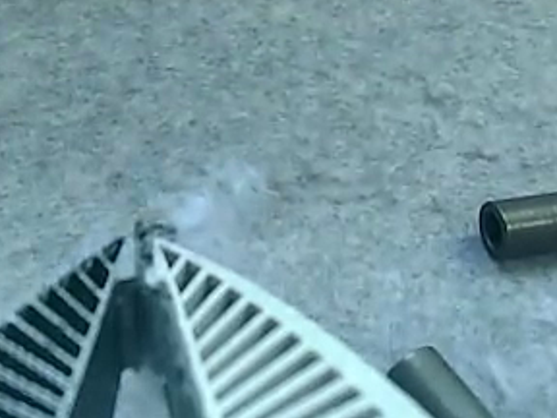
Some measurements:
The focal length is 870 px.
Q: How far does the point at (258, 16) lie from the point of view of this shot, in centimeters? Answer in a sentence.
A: The z-distance from the camera to the point at (258, 16) is 35.6cm.
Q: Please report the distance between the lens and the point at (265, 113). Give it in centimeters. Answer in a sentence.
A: From where the picture was taken, the point at (265, 113) is about 31.7cm away.
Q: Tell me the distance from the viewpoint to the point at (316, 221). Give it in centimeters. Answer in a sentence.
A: By my estimate, the point at (316, 221) is 28.4cm from the camera.
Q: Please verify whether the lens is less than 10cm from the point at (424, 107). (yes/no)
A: no
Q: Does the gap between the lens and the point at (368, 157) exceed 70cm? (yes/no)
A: no
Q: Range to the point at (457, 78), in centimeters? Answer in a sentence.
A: Seen from the camera, the point at (457, 78) lies at a depth of 33.6cm.
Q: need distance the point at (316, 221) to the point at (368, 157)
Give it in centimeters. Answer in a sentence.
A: A string stretched from the point at (316, 221) to the point at (368, 157) would measure 3.6cm.
